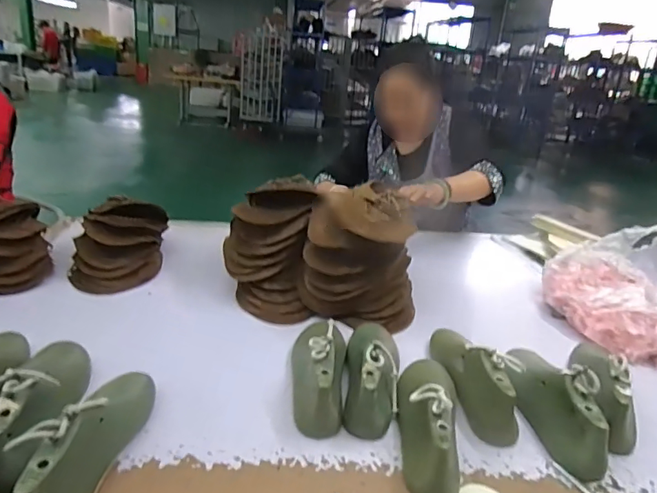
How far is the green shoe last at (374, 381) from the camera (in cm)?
73.4
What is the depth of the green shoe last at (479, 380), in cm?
74.7
